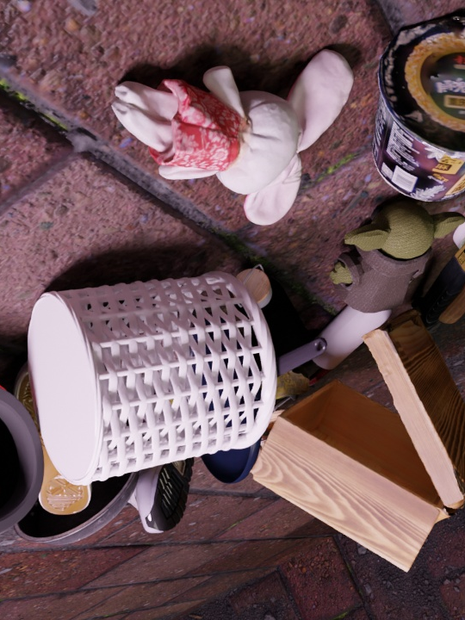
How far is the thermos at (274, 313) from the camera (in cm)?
95.2
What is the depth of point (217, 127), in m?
0.576
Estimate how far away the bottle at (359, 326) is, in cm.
110.0
